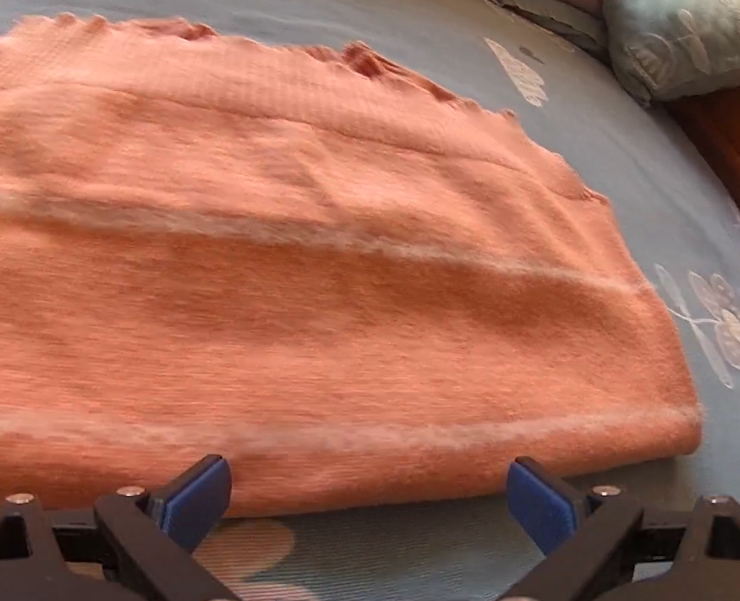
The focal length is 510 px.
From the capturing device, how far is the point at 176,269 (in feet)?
0.60

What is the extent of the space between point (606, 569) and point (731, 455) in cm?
35.1

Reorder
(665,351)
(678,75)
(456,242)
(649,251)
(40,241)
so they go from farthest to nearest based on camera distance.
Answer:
1. (678,75)
2. (649,251)
3. (665,351)
4. (456,242)
5. (40,241)

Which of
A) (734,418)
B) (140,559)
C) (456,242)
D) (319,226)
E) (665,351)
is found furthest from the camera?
(734,418)

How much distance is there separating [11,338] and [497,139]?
319mm

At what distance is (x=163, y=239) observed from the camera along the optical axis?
18.5cm

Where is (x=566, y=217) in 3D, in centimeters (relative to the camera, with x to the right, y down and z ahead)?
(13.1, -5.7, 32.0)

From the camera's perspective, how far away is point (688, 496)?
261 mm

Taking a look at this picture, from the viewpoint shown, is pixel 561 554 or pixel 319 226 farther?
pixel 319 226

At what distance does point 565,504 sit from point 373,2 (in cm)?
52.2

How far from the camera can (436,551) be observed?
17.8 centimetres

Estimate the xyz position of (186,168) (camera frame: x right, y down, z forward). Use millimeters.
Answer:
(-80, -59, 208)

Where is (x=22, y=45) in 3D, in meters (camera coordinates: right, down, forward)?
(-0.197, -0.152, 0.214)

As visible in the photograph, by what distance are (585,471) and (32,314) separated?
9.82 inches

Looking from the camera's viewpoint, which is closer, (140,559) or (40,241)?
(140,559)

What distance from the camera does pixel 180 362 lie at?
168mm

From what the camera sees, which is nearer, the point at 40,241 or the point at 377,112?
the point at 40,241

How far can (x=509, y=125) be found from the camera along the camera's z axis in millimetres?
374

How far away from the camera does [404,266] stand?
0.746ft

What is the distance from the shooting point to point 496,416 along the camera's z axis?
0.680ft

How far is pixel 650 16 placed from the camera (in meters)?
0.69

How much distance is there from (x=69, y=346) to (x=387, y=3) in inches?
19.33

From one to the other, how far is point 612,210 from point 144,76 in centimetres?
36.1
